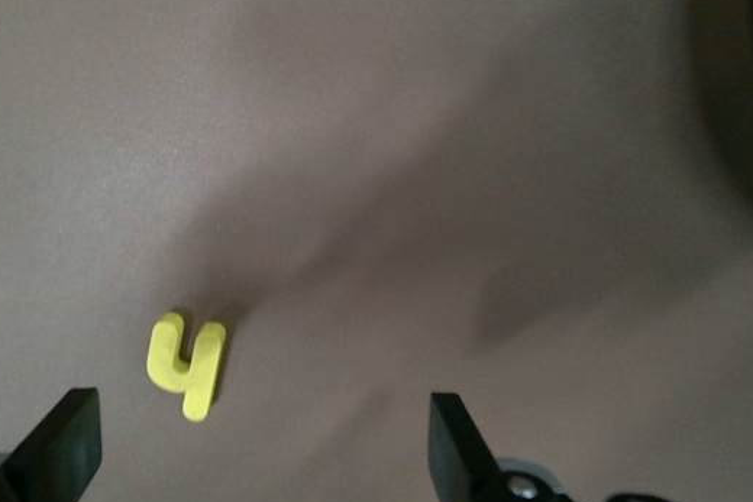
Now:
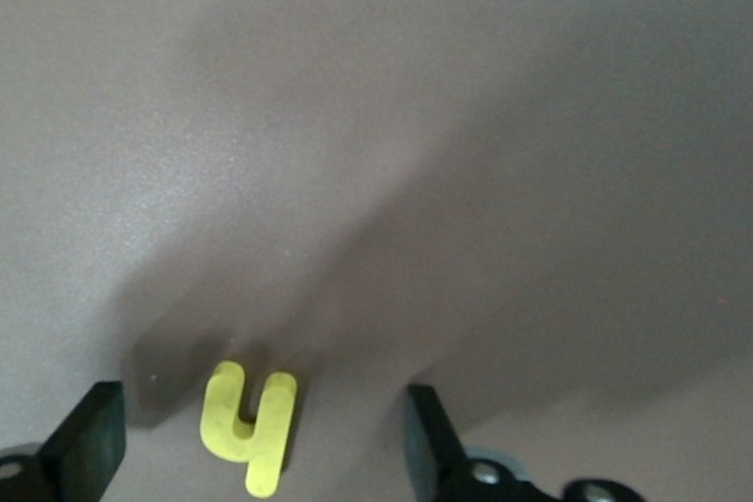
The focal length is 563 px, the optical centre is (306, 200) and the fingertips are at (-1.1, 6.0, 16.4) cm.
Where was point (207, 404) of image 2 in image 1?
[153, 345]
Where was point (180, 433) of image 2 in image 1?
[130, 367]
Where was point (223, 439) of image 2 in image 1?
[165, 373]
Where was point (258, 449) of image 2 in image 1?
[193, 382]
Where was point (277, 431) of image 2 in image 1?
[208, 368]
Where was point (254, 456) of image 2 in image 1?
[189, 387]
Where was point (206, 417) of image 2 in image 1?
[151, 355]
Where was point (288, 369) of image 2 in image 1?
[219, 318]
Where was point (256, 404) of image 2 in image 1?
[191, 346]
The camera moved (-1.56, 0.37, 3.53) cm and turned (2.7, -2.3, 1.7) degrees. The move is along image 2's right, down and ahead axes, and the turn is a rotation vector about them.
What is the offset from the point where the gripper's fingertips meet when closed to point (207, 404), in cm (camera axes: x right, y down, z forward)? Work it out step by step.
Same point in image 1: (153, 345)
Lens distortion: small
With the camera's turn undone = (153, 345) rotated by (-2.7, 2.3, -1.7) degrees = (180, 376)
Shift in y = 376 − 404 = -28 px
Pixels from centre = 376 − 200 = 176 px
Depth = (focal length × move down − pixels from centre × move ahead) / shift = (563 × 0.37 − 176 × 3.53) / (-28) = (208.31 − 621.28) / (-28) = -412.97 / (-28) = 14.7 cm
Right of the camera = (x − centre x) × depth / focal length = (207 − 306) × 14.7 / 563 = -2.6 cm
Down from the camera = (y − centre y) × depth / focal length = (404 − 200) × 14.7 / 563 = 5.3 cm
Offset = (right, down, depth) − fingertips = (-2.6, 5.3, 14.7) − (-1.1, 6.0, 16.4) = (-1.5, -0.7, -1.7) cm
Is that point where the fingertips would close? yes
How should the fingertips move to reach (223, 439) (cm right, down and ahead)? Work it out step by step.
Same point in image 1: (165, 373)
Lens distortion: small
With the camera's turn undone = (165, 373) rotated by (-2.7, 2.3, -1.7) degrees = (192, 405)
Shift in y = 405 − 439 = -34 px
Pixels from centre = 405 − 200 = 205 px
Depth = (focal length × move down − pixels from centre × move ahead) / shift = (563 × 0.37 − 205 × 3.53) / (-34) = (208.31 − 723.65) / (-34) = -515.34 / (-34) = 15.2 cm
Right of the camera = (x − centre x) × depth / focal length = (223 − 306) × 15.2 / 563 = -2.2 cm
Down from the camera = (y − centre y) × depth / focal length = (439 − 200) × 15.2 / 563 = 6.5 cm
Offset = (right, down, depth) − fingertips = (-2.2, 6.5, 15.2) − (-1.1, 6.0, 16.4) = (-1.1, 0.5, -1.2) cm
Is that point where the fingertips would close? yes
